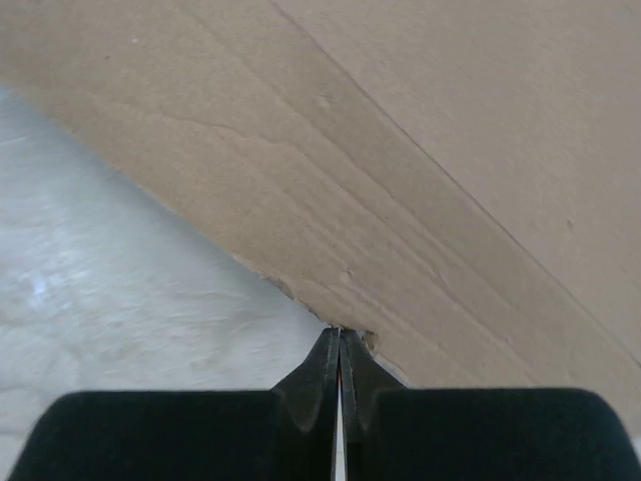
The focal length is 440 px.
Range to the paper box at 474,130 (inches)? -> The paper box at 474,130 sits about 7.3 in away.
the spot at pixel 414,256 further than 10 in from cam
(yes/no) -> no
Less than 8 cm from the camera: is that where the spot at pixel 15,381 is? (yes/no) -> no
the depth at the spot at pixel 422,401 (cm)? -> About 3.4 cm from the camera.
